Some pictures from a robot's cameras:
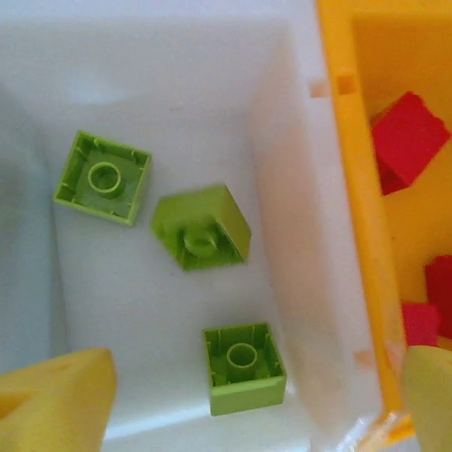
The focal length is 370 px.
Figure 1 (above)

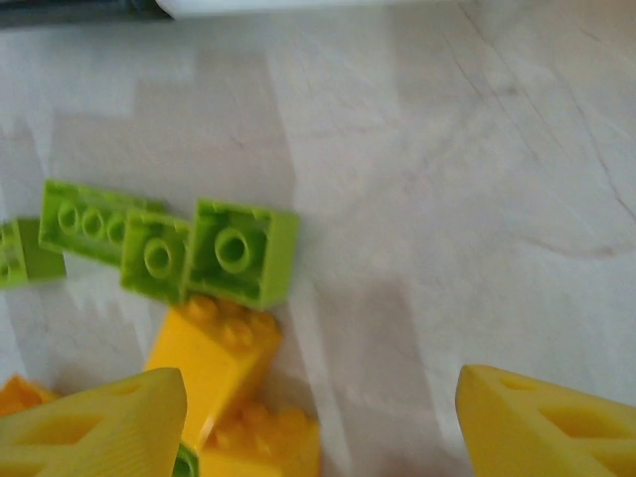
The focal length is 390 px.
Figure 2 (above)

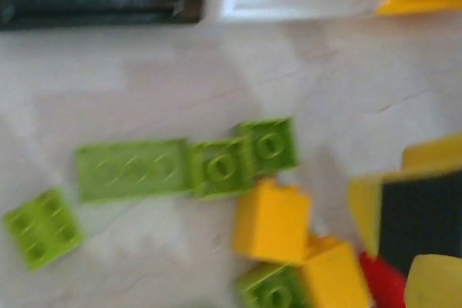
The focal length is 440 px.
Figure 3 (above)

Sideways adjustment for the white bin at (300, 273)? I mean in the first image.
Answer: right by 0.7 inches
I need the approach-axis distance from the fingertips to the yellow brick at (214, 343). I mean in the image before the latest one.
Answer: 1.2 inches
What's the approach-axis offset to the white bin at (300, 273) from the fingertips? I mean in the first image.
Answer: 2.2 inches
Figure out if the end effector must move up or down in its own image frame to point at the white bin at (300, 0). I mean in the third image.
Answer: up
